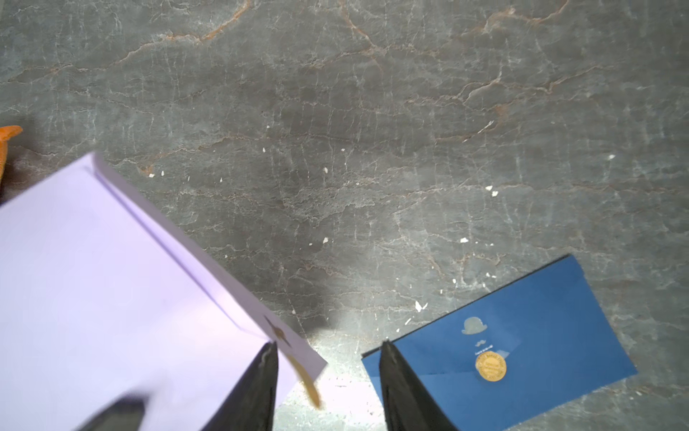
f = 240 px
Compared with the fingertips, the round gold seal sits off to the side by 15.1 cm to the right.
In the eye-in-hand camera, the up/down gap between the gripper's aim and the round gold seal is 13.4 cm down.
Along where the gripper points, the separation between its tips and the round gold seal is 8.4 cm.
